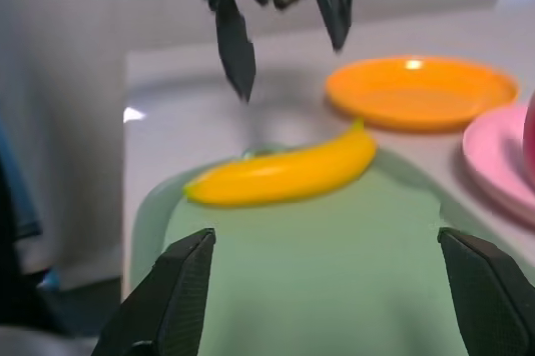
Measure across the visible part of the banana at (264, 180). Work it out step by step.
Physical size ≈ 13.3 cm
Edge pixels: (200, 202), (374, 145)
Apparent size = √((374 - 200)² + (202 - 145)²) = 183 px
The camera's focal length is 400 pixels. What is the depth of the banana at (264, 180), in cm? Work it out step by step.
Depth = focal length × physical size / apparent size = 400 × 13.3 / 183 = 29.1 cm
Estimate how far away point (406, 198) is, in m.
0.260
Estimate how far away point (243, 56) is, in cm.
29.1
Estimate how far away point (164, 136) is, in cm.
37.2
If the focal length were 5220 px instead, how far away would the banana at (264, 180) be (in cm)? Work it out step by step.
Depth = focal length × physical size / apparent size = 5220 × 13.3 / 183 = 379.4 cm
